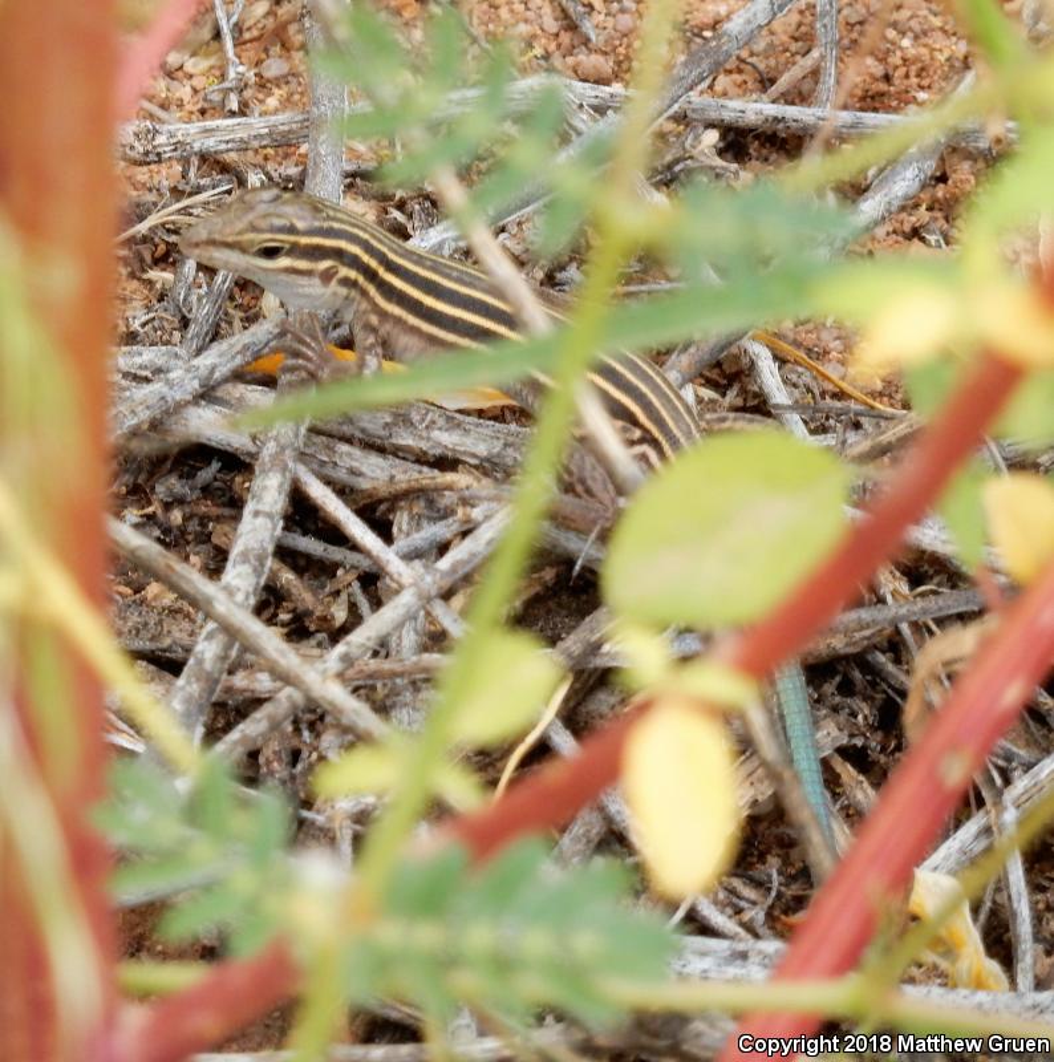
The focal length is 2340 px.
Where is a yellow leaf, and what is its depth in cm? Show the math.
Position in the image: (681, 797)
Edges: (673, 696), (689, 895)
Apparent size = sqrt((689 - 673)**2 + (895 - 696)**2) = 200 px
Real size ~ 2.5 cm
Depth = focal length * real size / apparent size = 2340 * 2.5 / 200 = 29.2 cm
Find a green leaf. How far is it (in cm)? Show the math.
Position in the image: (726, 531)
Edges: (607, 600), (840, 465)
Apparent size = sqrt((840 - 607)**2 + (600 - 465)**2) = 269 px
Real size ~ 3.4 cm
Depth = focal length * real size / apparent size = 2340 * 3.4 / 269 = 29.6 cm
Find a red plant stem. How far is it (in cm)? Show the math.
Position in the image: (607, 741)
Edges: (129, 1060), (1018, 376)
Apparent size = sqrt((1018 - 129)**2 + (1060 - 376)**2) = 1122 px
Real size ~ 14.0 cm
Depth = focal length * real size / apparent size = 2340 * 14.0 / 1122 = 29.2 cm
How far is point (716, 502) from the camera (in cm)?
29.2
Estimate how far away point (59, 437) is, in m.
0.287
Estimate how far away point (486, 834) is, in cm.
29.7
